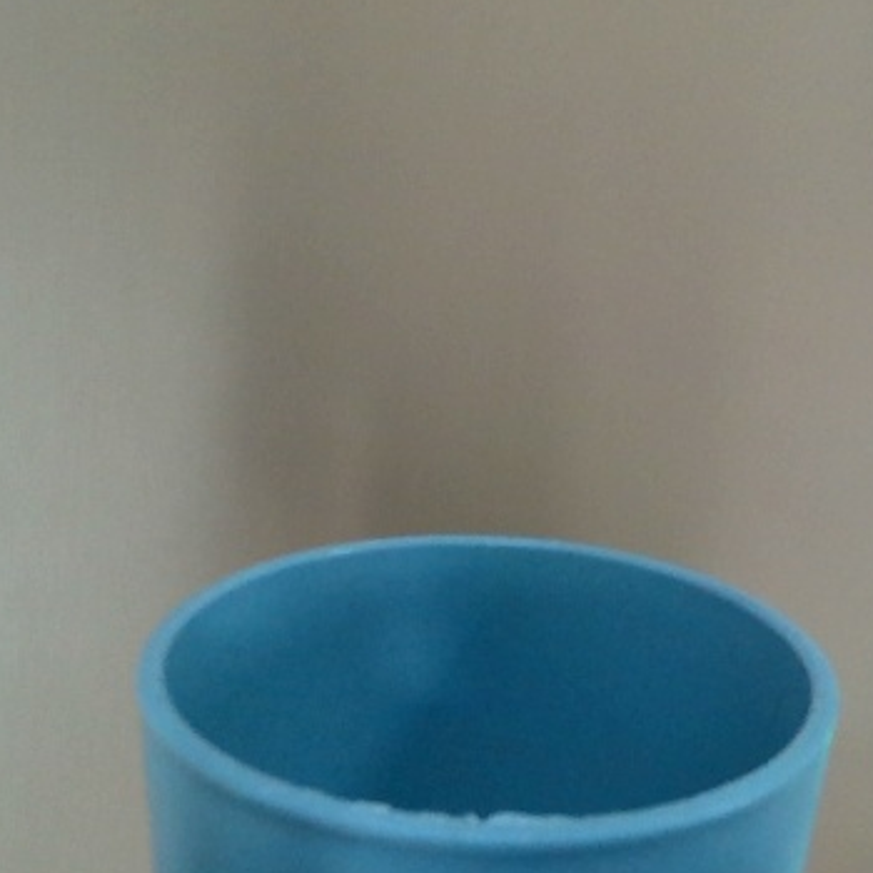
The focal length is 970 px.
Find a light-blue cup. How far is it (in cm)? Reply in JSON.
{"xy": [485, 789], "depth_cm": 17.3}
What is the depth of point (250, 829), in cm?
9.3
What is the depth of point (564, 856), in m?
0.09
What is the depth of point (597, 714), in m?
0.17
